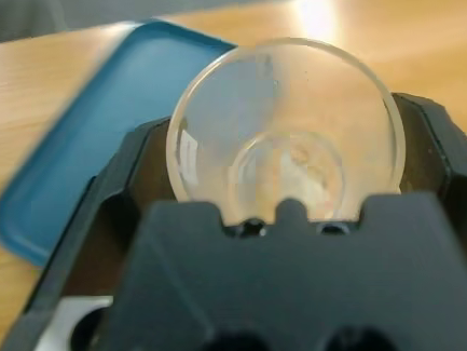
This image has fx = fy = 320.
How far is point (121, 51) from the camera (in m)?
0.321
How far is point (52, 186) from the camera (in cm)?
26.1
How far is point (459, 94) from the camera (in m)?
0.323
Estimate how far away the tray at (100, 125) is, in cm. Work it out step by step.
Real size ≈ 24.0 cm
Edge pixels: (3, 244), (188, 30)
Size in the image = √((188 − 3)² + (244 − 30)²) = 283 px
Depth = focal length × real size / size in the image = 320 × 24.0 / 283 = 27.1 cm
